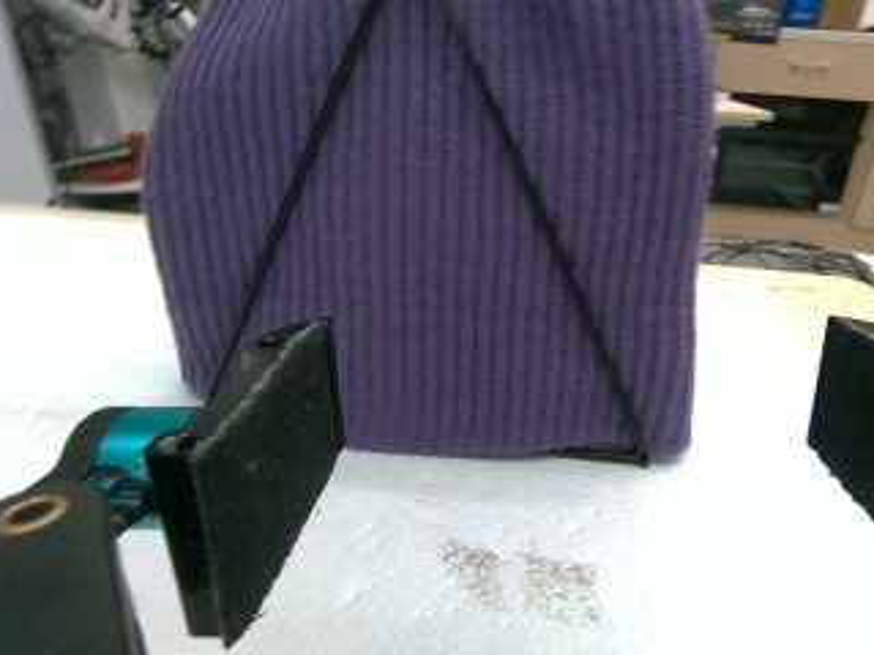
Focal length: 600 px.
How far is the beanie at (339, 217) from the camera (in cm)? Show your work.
Actual size ≈ 20.4 cm
Edges: (145, 209), (701, 234)
Size in pixels = √((701 - 145)² + (234 - 209)²) = 557 px
Depth = focal length × actual size / size in pixels = 600 × 20.4 / 557 = 22.0 cm
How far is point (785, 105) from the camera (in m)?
2.406
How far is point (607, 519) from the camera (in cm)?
21.3
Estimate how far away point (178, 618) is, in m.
0.168
